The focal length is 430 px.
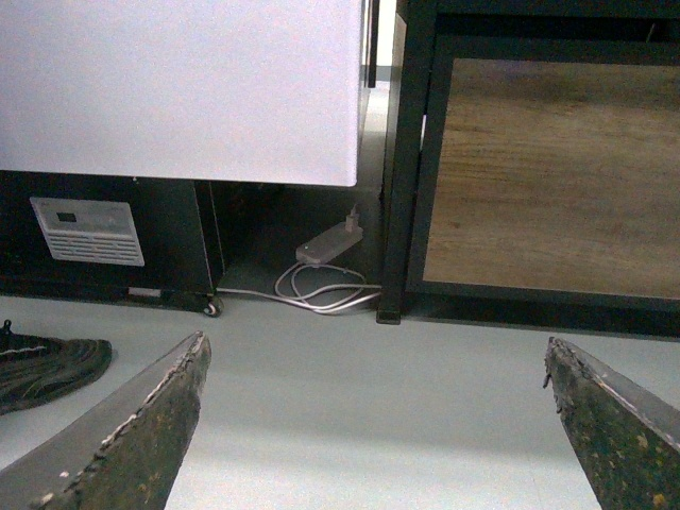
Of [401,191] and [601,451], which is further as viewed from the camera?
[401,191]

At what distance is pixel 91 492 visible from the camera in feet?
0.197

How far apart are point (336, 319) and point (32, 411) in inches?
23.22

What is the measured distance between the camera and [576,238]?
0.791 m

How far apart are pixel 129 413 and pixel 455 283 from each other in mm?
831

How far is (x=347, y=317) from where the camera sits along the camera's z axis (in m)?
0.945

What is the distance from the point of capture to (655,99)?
640 millimetres

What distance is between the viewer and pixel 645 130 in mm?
667

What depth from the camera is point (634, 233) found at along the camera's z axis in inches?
30.30

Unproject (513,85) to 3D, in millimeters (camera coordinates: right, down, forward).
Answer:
(274, -272, 660)

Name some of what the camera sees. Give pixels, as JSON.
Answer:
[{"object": "grey floor", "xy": [468, 352]}, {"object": "cable", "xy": [320, 292]}]

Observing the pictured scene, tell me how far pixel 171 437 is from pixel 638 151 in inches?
32.68

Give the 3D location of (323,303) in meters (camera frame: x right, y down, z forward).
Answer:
(-0.035, 0.100, 0.959)

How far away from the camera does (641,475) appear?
0.072 meters

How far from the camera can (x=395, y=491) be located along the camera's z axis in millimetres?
643

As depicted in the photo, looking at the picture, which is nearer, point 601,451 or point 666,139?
point 601,451

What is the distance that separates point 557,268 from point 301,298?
53.4cm
